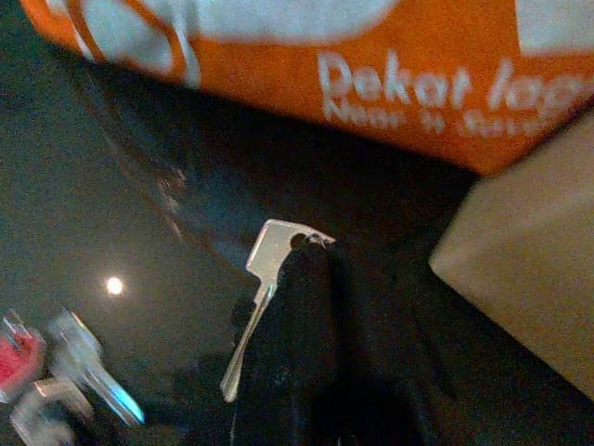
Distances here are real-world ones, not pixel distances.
**Next, the distance between the point at x=18, y=69 and the point at x=380, y=50.**
182 mm

**How far off is the point at x=103, y=379 from whoever took this picture?**
144 mm

**Tell me the distance between the camera and the point at x=18, y=69.**
192 mm

**What distance separates the point at x=454, y=259 from the camera?**
167 mm

**Which one is more distant from the lens: the point at x=380, y=50 or the point at x=88, y=119?**
The point at x=88, y=119

**Between the point at x=454, y=259 and the point at x=534, y=56, what's the distance?**
84 mm

**More than 300 mm between the camera and the point at x=235, y=216?**
No

